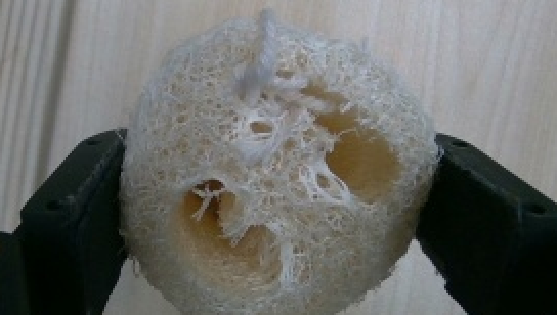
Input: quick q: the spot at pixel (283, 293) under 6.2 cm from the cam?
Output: no
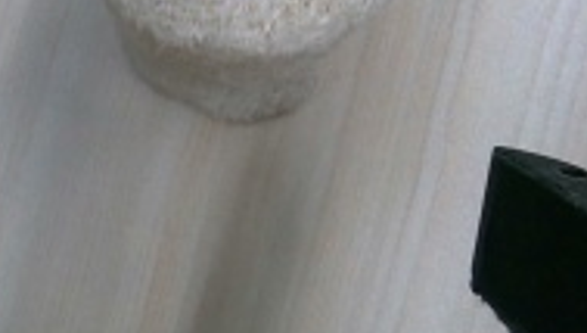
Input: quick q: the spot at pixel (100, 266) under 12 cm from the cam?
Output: no
